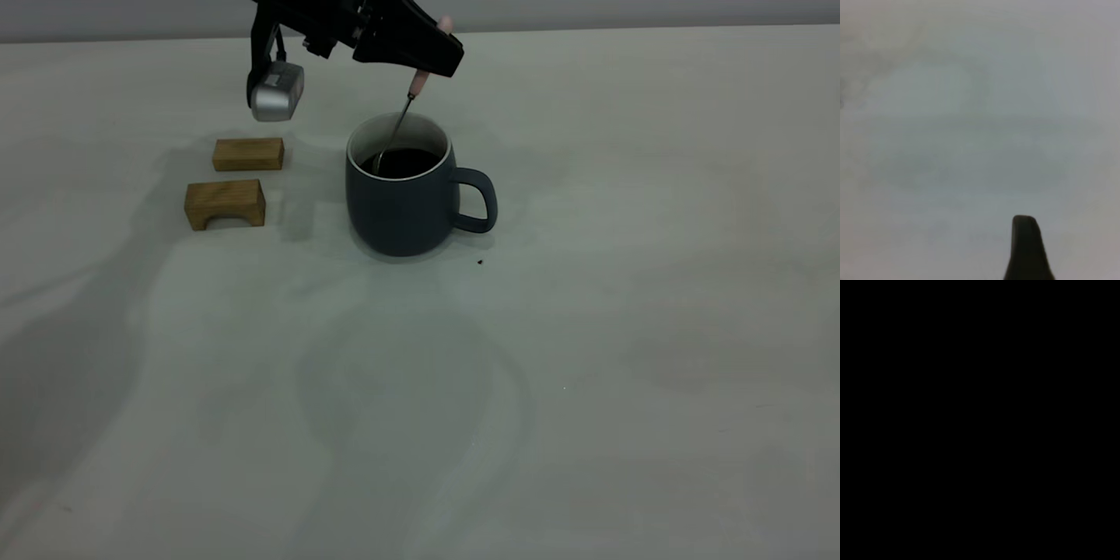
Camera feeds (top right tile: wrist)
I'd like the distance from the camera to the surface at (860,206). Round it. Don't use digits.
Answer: Forty-eight centimetres.
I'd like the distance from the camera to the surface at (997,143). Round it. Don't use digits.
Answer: Fifty-four centimetres.
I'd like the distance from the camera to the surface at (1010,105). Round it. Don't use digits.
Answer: Fifty-seven centimetres.
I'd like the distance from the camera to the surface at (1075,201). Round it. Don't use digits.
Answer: Fifty centimetres.
